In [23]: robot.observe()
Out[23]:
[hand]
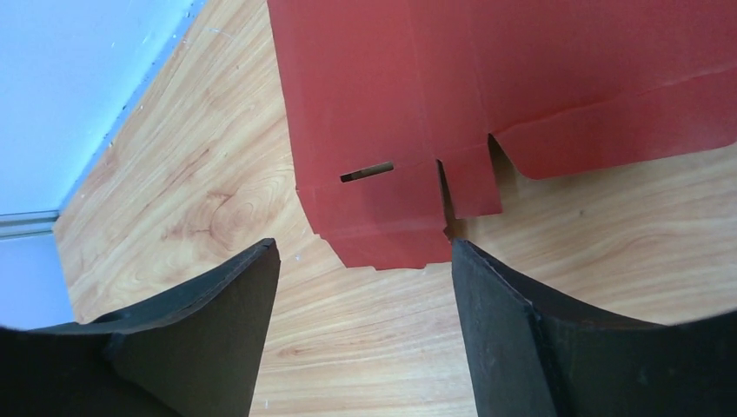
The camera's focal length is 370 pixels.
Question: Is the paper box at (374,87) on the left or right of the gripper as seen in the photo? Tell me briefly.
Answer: Right, judging by the image.

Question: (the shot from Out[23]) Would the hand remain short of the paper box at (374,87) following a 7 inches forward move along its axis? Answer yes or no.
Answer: no

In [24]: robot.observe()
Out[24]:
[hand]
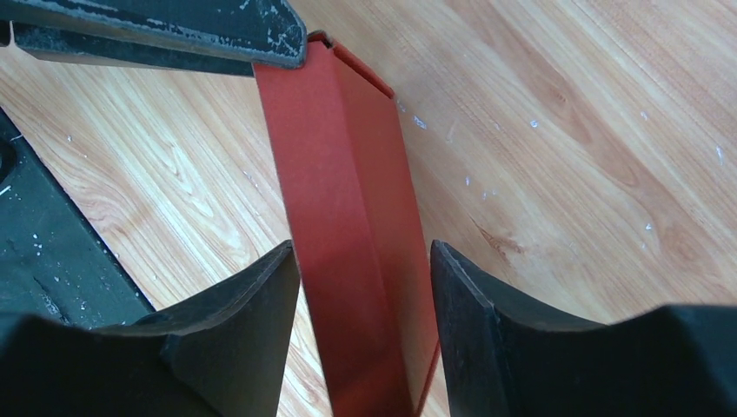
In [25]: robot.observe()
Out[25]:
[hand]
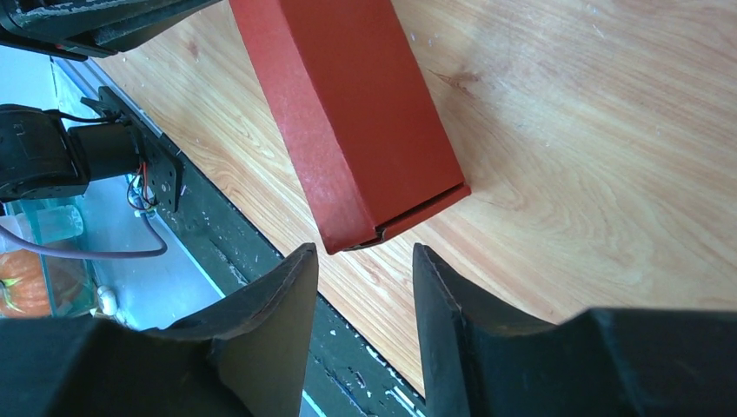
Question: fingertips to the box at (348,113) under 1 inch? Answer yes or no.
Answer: no

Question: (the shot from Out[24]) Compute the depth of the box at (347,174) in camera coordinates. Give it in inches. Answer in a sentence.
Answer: The depth is 4.4 inches.

